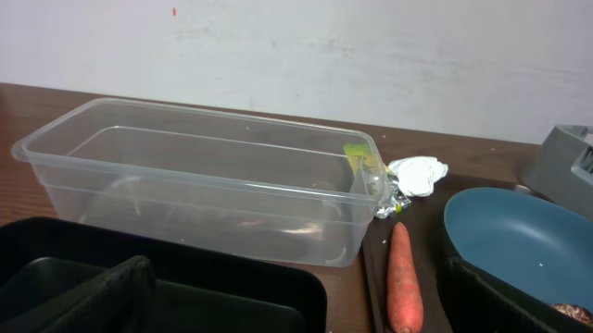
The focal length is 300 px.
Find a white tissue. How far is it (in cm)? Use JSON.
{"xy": [421, 170], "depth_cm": 43.8}
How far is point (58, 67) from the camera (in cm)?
56.0
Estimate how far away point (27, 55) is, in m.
0.549
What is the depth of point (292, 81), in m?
0.576
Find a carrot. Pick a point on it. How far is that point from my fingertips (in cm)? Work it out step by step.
Where the fingertips would meet: at (295, 273), depth ≈ 9.5 cm
Carrot: at (404, 300), depth ≈ 24.8 cm
Forward = object depth - fingertip depth = 24.8 - 9.5 = 15.3 cm
Right of the fingertips ≈ 8.9 cm
Down from the fingertips ≈ 7.7 cm
Straight-line distance = √(forward² + right² + down²) = √(15.3² + 8.9² + 7.7²) = 19.3 cm
